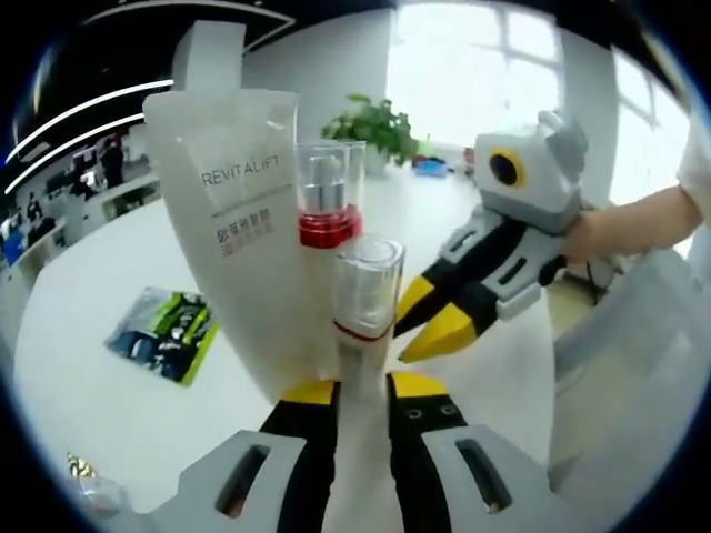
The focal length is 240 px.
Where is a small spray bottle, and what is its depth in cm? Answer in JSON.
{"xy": [369, 261], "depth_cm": 9.6}
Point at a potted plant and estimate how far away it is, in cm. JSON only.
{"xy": [373, 124], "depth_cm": 76.0}
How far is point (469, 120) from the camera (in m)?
1.71
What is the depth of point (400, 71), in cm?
173.1
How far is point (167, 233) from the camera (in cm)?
39.0
